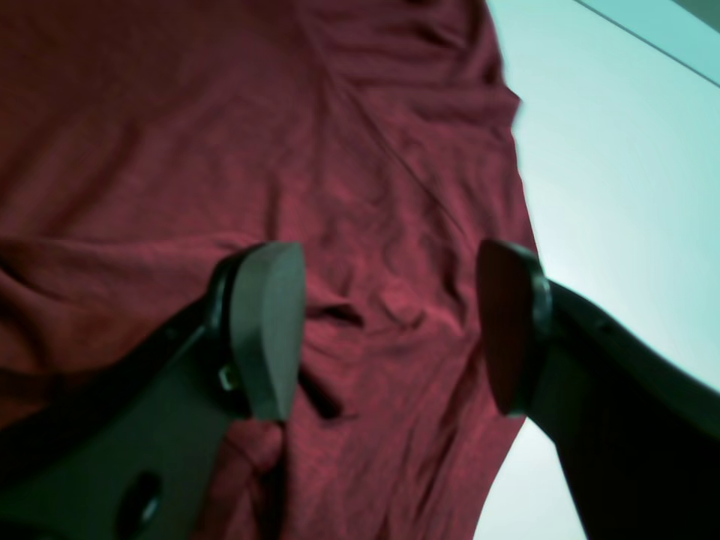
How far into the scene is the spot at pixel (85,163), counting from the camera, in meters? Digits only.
0.188

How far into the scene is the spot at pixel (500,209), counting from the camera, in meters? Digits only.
0.244

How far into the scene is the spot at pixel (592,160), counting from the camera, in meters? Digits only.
0.270

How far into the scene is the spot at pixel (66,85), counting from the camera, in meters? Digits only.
0.192

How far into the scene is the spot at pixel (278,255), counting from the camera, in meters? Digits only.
0.089

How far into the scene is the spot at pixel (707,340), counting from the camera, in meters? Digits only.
0.269

